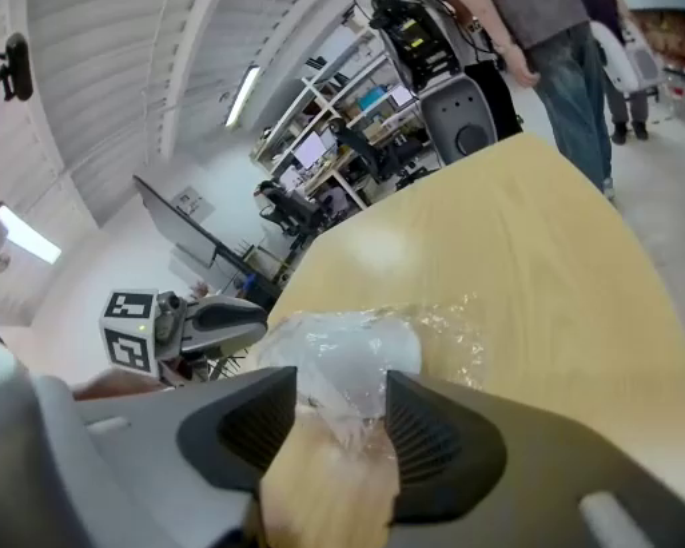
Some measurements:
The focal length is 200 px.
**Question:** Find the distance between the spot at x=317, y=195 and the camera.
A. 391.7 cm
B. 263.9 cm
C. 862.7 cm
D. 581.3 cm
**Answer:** B. 263.9 cm

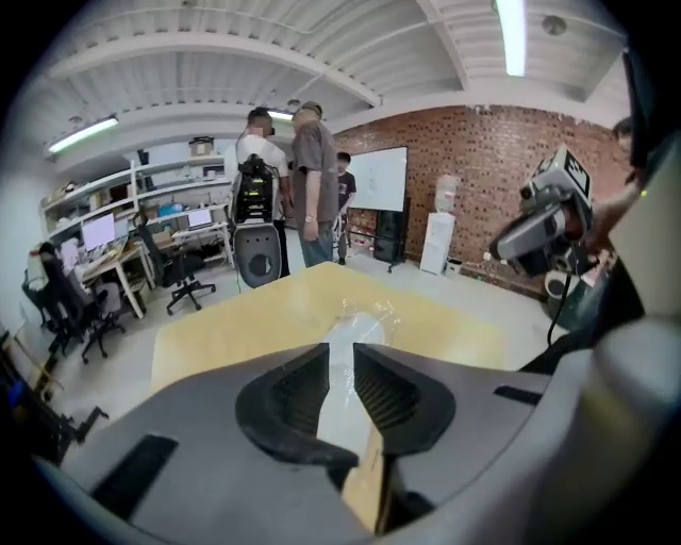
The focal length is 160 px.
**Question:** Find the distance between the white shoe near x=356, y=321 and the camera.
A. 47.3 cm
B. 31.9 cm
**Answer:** B. 31.9 cm

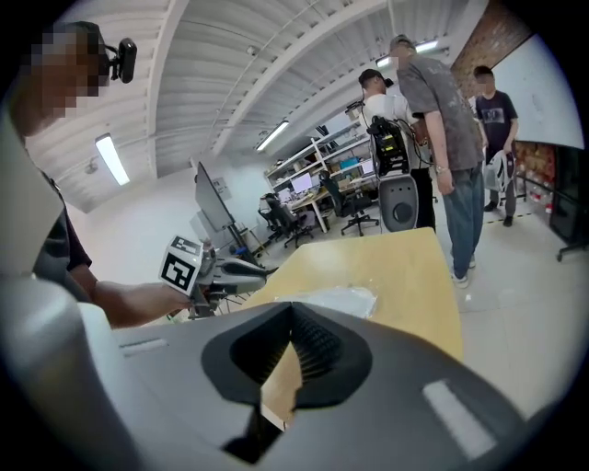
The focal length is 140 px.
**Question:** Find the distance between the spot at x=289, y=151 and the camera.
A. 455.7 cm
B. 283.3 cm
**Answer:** A. 455.7 cm

